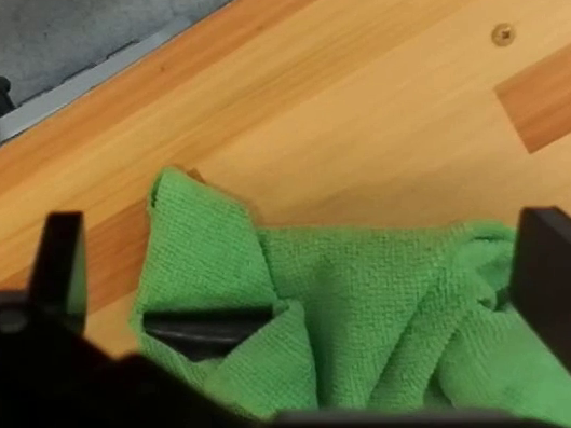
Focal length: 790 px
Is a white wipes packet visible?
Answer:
No
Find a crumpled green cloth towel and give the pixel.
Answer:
x=359, y=312
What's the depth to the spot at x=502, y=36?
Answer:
30.5 centimeters
